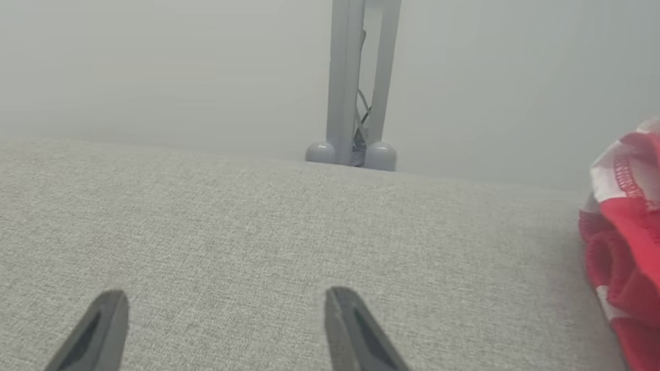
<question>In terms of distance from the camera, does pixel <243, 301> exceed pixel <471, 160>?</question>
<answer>no</answer>
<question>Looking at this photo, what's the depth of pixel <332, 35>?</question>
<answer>approximately 23.9 inches</answer>
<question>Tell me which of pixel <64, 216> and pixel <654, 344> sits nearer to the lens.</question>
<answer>pixel <654, 344></answer>
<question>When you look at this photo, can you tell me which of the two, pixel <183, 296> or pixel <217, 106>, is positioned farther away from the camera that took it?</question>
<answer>pixel <217, 106></answer>
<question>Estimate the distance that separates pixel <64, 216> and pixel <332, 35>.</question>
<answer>approximately 16.7 inches</answer>
